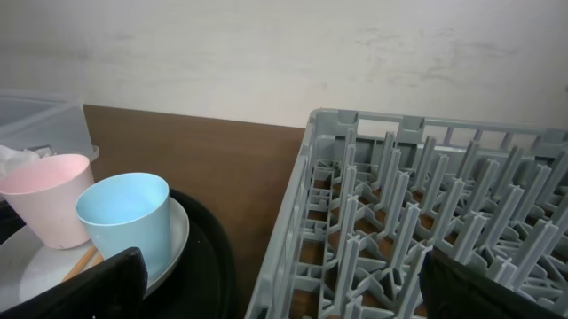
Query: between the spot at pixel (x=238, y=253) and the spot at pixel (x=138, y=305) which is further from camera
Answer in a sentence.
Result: The spot at pixel (x=238, y=253) is the farther one.
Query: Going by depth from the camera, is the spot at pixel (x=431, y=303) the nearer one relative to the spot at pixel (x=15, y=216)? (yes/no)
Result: yes
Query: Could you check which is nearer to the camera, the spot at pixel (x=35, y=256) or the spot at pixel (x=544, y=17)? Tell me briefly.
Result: Closer: the spot at pixel (x=35, y=256)
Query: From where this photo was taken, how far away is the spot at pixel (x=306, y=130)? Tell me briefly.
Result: 36.7 cm.
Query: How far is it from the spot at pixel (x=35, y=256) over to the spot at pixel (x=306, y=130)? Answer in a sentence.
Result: I'd say 33.2 cm.
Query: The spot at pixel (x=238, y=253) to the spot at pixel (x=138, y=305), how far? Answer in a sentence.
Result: It comes to 23.7 cm.
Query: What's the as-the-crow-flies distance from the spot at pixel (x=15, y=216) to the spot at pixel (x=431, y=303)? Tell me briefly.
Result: Around 46.7 cm.
